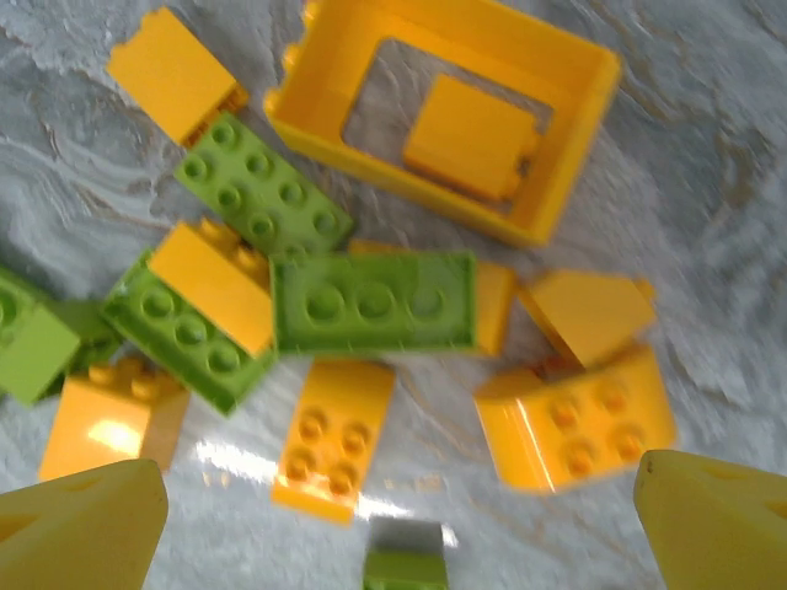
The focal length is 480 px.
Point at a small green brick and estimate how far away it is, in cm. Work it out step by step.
Location: (143, 307)
Edge pixels: (120, 281), (252, 386)
Size in the image = sqrt((252 - 120)^2 + (386 - 281)^2) = 169 px
Actual size: about 6.2 cm
Depth = focal length * actual size / size in the image = 480 * 6.2 / 169 = 17.6 cm
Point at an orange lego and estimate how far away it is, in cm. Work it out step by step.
Location: (342, 406)
Edge pixels: (293, 421), (374, 449)
Size in the image = sqrt((374 - 293)^2 + (449 - 421)^2) = 86 px
Actual size: about 3.1 cm
Depth = focal length * actual size / size in the image = 480 * 3.1 / 86 = 17.3 cm
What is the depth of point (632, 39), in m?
0.178
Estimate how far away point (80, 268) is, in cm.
19.0
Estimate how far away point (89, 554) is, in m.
0.072
